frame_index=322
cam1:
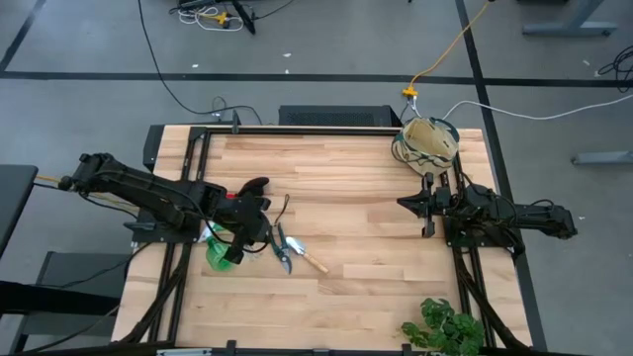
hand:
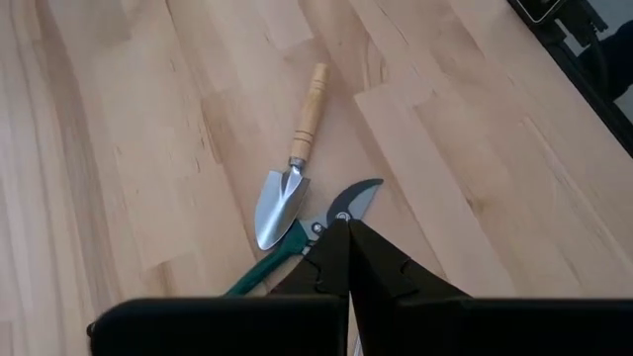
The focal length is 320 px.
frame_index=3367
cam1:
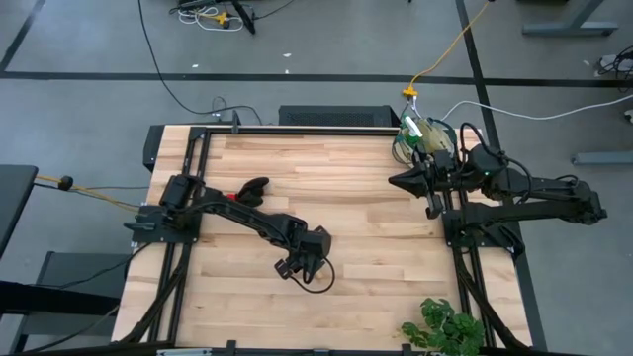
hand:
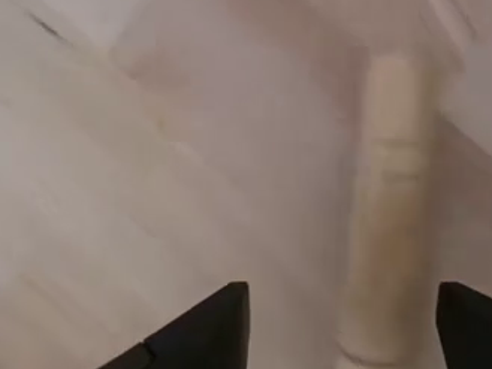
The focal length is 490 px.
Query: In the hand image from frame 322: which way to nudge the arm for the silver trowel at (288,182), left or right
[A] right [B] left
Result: [B]
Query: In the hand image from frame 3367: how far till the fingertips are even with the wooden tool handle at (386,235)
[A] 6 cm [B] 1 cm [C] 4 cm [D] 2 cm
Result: [D]
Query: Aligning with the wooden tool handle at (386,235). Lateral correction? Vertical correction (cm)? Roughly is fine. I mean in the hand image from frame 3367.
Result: Right: 1 cm and up: 1 cm
